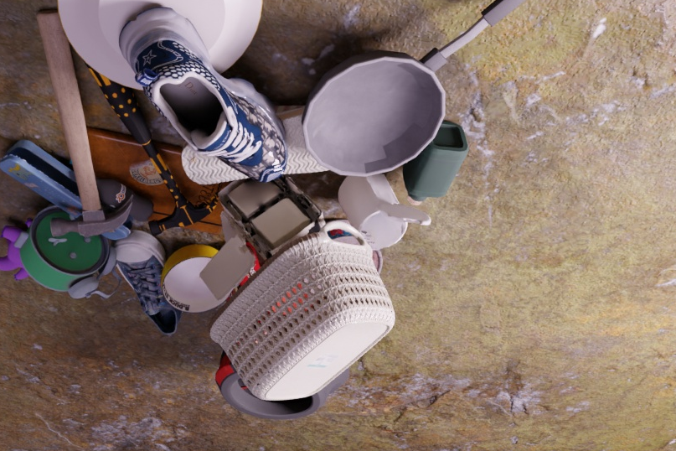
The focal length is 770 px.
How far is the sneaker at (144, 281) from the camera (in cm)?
127.6
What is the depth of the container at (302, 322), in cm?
103.8
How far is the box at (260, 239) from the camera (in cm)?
107.2
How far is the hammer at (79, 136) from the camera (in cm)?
100.1
